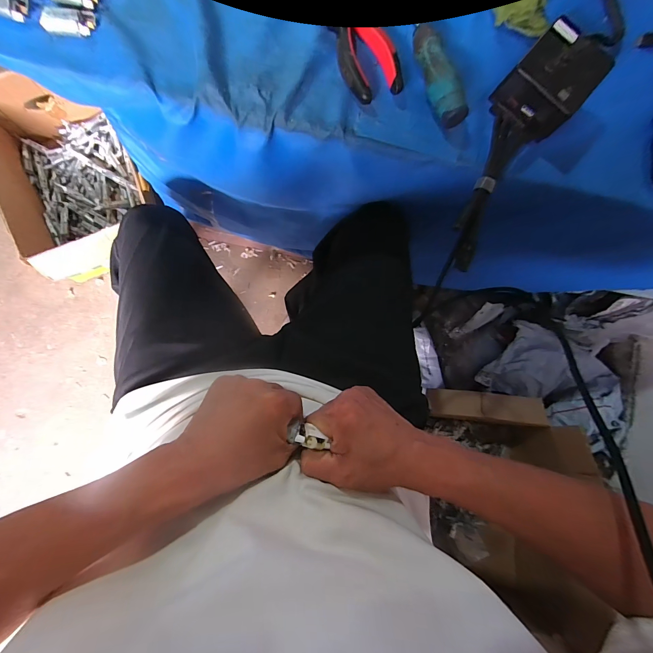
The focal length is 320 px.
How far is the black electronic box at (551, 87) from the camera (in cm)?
33.3
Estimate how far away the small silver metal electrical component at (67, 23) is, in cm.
31.0
